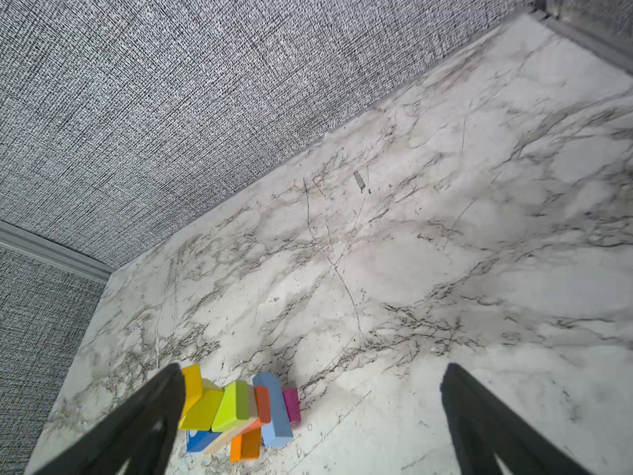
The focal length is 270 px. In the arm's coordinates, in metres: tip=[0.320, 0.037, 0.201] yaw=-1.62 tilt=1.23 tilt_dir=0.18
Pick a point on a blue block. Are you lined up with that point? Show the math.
Blue block: at (275, 432)
Going straight down, the gripper lands at: (436, 425)
Offset right in the picture ≈ -0.133 m
Offset up in the picture ≈ -0.001 m
Picture right, in the arm's axes = (cos(yaw), sin(yaw)) = (cos(-1.62), sin(-1.62)) = (-0.049, -0.999)
Picture up, in the arm's axes = (-sin(yaw), cos(yaw)) = (0.999, -0.049)
Move = offset right · picture right + offset up · picture up = -0.133 · (-0.049, -0.999) + (-0.001) · (0.999, -0.049) = (0.006, 0.133) m
Goal = tip + move = (0.320, 0.037) + (0.006, 0.133) = (0.326, 0.170) m
Distance to move = √(0.006² + 0.133²) = 0.133 m
Lined up (within 0.02 m)? 0.133 ≥ 0.02, so no
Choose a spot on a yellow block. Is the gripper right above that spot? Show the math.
Yellow block: at (199, 418)
Going straight down, the gripper lands at: (436, 425)
Offset right in the picture ≈ -0.165 m
Offset up in the picture ≈ 0.007 m
Picture right, in the arm's axes = (cos(yaw), sin(yaw)) = (cos(-1.62), sin(-1.62)) = (-0.049, -0.999)
Picture up, in the arm's axes = (-sin(yaw), cos(yaw)) = (0.999, -0.049)
Move = offset right · picture right + offset up · picture up = -0.165 · (-0.049, -0.999) + 0.007 · (0.999, -0.049) = (0.015, 0.164) m
Goal = tip + move = (0.320, 0.037) + (0.015, 0.164) = (0.335, 0.201) m
Distance to move = √(0.015² + 0.164²) = 0.165 m
Lined up (within 0.02 m)? 0.165 ≥ 0.02, so no
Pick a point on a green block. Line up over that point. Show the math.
Green block: at (234, 413)
Going straight down, the gripper lands at: (436, 425)
Offset right in the picture ≈ -0.142 m
Offset up in the picture ≈ 0.010 m
Picture right, in the arm's axes = (cos(yaw), sin(yaw)) = (cos(-1.62), sin(-1.62)) = (-0.049, -0.999)
Picture up, in the arm's axes = (-sin(yaw), cos(yaw)) = (0.999, -0.049)
Move = offset right · picture right + offset up · picture up = -0.142 · (-0.049, -0.999) + 0.010 · (0.999, -0.049) = (0.017, 0.141) m
Goal = tip + move = (0.320, 0.037) + (0.017, 0.141) = (0.337, 0.178) m
Distance to move = √(0.017² + 0.141²) = 0.142 m
Lined up before moving (within 0.02 m)? 0.142 ≥ 0.02, so no
